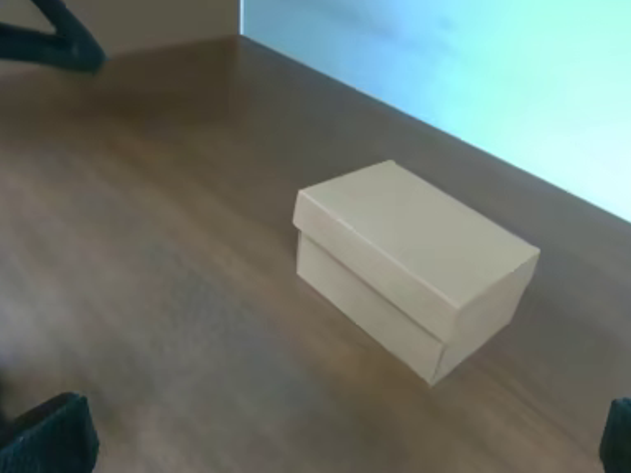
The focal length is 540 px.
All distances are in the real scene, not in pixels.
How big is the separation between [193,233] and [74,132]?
29.8cm

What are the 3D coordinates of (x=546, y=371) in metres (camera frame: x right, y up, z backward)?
(0.224, -0.131, -0.506)

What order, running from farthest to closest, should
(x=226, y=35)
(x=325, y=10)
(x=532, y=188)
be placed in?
1. (x=226, y=35)
2. (x=325, y=10)
3. (x=532, y=188)

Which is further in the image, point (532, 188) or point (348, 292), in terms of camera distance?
point (532, 188)

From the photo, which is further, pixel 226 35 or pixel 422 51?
pixel 226 35

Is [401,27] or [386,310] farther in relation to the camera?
[401,27]

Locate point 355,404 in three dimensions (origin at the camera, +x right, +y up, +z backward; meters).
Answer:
(0.035, -0.145, -0.464)

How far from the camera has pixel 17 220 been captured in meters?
0.626

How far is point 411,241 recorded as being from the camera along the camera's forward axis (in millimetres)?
477

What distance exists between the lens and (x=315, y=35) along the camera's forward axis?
103.7cm

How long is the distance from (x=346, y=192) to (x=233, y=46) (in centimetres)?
73.2

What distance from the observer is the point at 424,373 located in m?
0.487

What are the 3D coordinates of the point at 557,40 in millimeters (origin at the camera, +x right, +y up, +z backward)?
(336, 272, -710)

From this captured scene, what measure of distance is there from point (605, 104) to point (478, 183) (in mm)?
200

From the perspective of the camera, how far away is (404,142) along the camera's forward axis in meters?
0.860

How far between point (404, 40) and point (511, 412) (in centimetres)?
65.2

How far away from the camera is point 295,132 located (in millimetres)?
854

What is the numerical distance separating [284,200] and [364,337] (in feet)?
0.808

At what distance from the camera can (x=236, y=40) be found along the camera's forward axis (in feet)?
3.859

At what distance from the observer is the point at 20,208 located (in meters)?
0.645

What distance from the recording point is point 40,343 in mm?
492

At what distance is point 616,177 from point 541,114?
0.140 m

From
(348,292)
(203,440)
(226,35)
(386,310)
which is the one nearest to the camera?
(203,440)
